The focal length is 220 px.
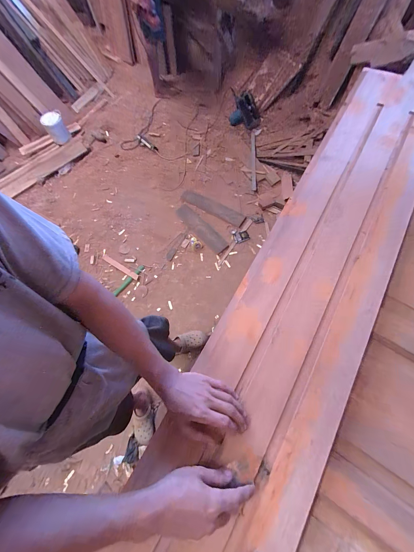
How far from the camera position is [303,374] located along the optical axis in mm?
423

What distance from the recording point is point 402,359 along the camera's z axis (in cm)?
45.2

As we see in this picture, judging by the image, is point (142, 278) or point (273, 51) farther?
point (273, 51)

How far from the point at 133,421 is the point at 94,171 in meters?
2.163

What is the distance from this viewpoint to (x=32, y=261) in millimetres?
264

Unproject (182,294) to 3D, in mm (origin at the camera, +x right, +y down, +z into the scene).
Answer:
(-170, 126, 1570)

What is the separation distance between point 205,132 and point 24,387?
2509 millimetres

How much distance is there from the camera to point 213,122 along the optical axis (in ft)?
7.633

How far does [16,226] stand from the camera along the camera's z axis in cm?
24.8

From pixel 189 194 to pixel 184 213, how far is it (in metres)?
0.194

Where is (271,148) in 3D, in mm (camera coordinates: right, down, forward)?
(576, -1136, 1967)

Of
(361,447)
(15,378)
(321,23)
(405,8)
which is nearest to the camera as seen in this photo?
(15,378)

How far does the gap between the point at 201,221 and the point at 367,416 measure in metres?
1.554

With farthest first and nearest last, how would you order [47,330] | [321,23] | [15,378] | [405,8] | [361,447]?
[321,23], [405,8], [361,447], [47,330], [15,378]

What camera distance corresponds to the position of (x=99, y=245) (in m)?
1.820

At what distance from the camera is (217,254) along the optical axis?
164.0 cm

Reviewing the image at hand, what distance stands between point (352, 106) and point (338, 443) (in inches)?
35.70

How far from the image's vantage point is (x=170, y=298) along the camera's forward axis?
157.5cm

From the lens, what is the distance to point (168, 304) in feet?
5.122

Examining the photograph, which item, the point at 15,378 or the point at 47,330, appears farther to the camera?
the point at 47,330

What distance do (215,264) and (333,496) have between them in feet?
4.341

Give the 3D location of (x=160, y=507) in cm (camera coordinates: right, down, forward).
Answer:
(-6.0, 29.8, 29.0)

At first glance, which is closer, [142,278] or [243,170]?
[142,278]
